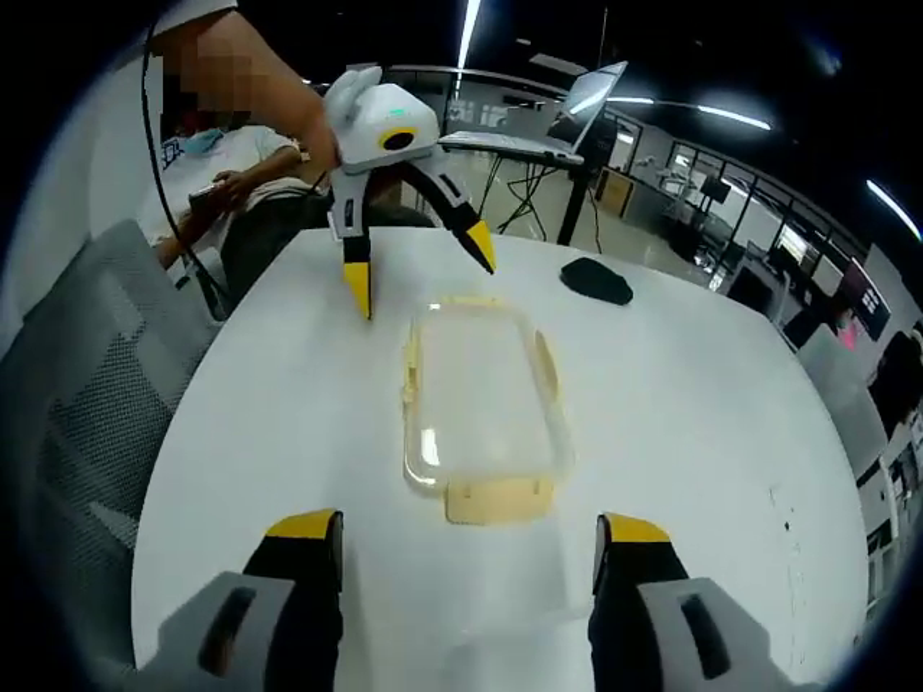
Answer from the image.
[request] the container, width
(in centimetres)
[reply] Best guess: 11.6 centimetres.
